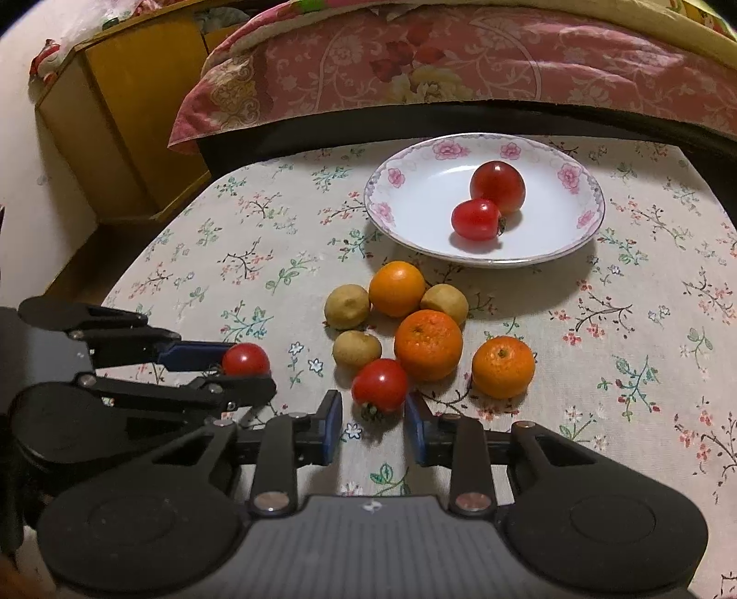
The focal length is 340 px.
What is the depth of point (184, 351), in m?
0.174
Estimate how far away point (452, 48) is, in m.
0.258
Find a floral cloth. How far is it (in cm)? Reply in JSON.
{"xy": [628, 323], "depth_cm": 17.2}
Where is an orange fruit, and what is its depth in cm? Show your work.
Location: (428, 340)
Endpoints: (428, 309), (428, 381)
Span in pixels = 381 - 309 = 72 px
Actual span ≈ 3.6 cm
Distance from the camera = focal length * actual span / span in pixels = 340 * 3.6 / 72 = 17.0 cm
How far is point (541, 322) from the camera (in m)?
0.189
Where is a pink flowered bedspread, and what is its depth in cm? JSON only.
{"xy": [354, 59], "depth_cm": 29.6}
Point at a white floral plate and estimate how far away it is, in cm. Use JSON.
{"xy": [410, 196], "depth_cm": 27.4}
